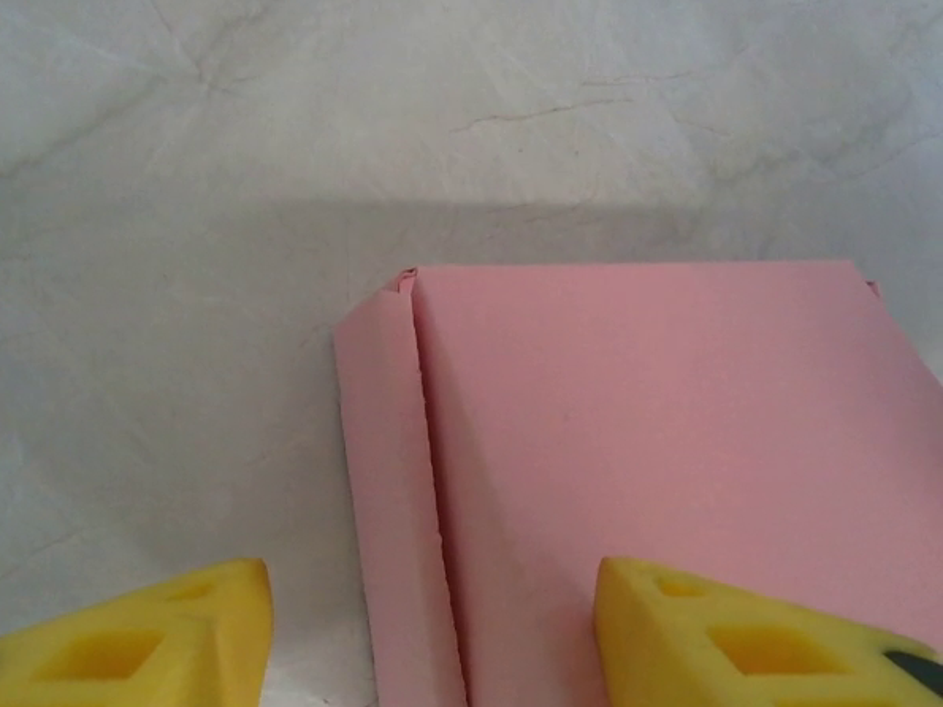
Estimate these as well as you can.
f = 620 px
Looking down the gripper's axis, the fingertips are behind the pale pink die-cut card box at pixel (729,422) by 4.1 cm.
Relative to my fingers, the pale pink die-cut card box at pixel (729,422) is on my right.
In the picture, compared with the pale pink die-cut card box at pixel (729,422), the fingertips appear lower.
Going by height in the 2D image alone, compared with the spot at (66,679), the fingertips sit higher.
